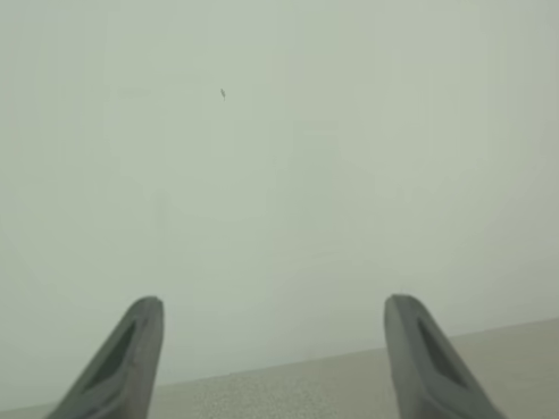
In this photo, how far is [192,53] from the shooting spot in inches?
23.19

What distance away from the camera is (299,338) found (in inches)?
25.94

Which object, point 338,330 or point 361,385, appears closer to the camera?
point 361,385

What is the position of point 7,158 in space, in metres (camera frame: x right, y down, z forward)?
(-0.280, -0.052, 0.573)

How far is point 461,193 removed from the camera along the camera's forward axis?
26.01 inches

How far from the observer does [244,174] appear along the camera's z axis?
617mm

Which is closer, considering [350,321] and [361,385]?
[361,385]

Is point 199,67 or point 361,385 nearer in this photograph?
point 361,385

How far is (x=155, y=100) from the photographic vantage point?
1.935 ft

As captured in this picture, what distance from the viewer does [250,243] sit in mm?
630

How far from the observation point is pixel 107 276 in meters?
0.609

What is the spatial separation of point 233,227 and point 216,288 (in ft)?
0.244

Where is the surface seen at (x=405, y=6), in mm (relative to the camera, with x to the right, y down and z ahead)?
(130, -209, 615)

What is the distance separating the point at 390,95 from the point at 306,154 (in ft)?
0.363

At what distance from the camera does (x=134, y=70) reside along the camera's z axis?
1.910 ft

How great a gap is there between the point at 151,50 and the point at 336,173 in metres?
0.232

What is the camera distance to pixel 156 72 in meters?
0.585

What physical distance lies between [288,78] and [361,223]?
17.9 cm

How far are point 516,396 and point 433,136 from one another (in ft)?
1.090

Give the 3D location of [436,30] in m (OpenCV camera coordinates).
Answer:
(0.167, -0.188, 0.625)

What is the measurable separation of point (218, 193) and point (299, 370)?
0.230 m
